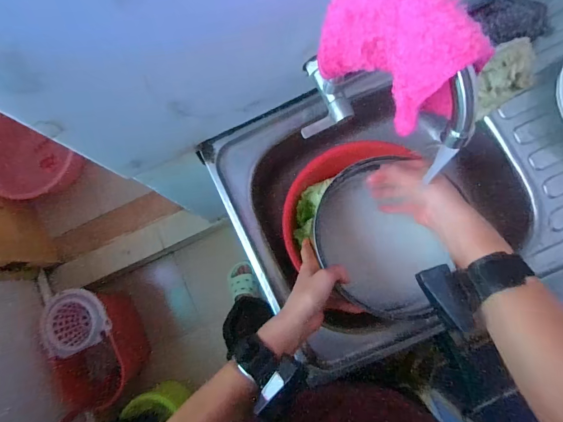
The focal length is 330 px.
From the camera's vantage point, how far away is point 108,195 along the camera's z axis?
114.1 cm

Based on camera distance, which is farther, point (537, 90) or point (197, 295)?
point (197, 295)

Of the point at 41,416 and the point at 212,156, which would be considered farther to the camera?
the point at 41,416

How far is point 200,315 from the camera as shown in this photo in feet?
4.170

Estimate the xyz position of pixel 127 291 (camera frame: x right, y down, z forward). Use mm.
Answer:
(-572, 295, 1175)

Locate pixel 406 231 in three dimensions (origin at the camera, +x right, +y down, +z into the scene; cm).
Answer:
(19.2, 3.3, 53.8)

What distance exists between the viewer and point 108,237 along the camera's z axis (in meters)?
1.158

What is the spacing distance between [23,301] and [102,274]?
0.241m

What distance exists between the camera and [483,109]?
565 mm

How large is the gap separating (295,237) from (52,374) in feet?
2.801

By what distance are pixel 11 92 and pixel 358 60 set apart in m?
0.339

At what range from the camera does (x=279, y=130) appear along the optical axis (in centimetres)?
58.5

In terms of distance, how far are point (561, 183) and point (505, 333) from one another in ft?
1.125

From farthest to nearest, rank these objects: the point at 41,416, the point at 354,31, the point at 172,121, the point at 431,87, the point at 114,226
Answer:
the point at 114,226, the point at 41,416, the point at 172,121, the point at 354,31, the point at 431,87

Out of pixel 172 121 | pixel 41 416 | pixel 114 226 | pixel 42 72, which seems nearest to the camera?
pixel 42 72

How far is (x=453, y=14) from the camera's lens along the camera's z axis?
241 millimetres

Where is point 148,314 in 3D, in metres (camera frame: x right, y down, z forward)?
(-0.509, 0.393, 1.214)

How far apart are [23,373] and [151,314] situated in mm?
417

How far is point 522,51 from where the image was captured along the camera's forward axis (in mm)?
524

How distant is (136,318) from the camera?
1194mm

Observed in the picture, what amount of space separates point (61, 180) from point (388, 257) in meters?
1.065

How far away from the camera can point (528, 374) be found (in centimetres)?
30.7

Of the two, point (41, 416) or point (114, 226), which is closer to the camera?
point (41, 416)
